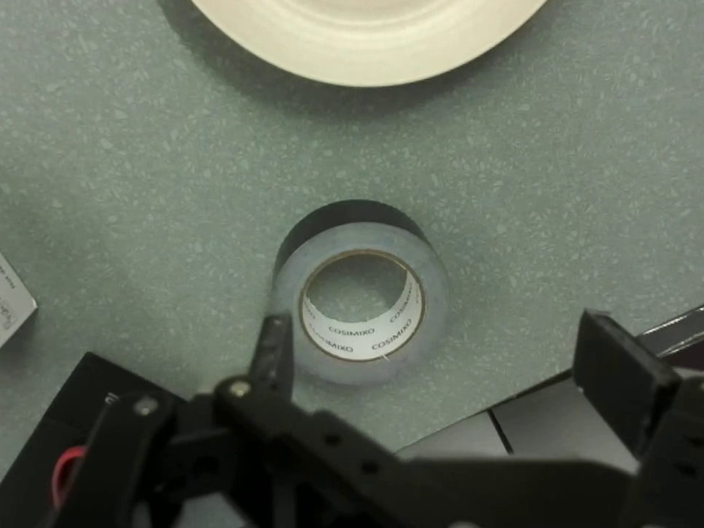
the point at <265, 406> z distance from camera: 109 millimeters
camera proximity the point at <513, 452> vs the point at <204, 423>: The point at <204, 423>
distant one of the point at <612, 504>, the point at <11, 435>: The point at <11, 435>
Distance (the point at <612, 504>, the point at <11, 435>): 472 millimeters
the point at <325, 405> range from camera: 435 millimeters
